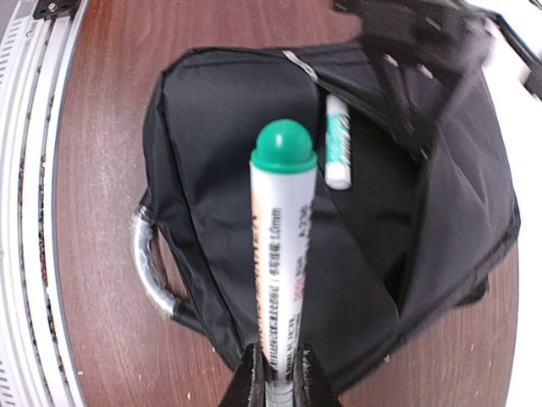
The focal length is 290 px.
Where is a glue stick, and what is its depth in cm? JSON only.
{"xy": [337, 133], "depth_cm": 22.2}
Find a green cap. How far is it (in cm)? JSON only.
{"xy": [283, 152], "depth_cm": 4.8}
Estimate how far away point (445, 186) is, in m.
0.153
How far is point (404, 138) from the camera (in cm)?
17.0
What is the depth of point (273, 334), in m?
0.073
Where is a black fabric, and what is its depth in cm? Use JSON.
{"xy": [437, 232], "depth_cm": 16.1}
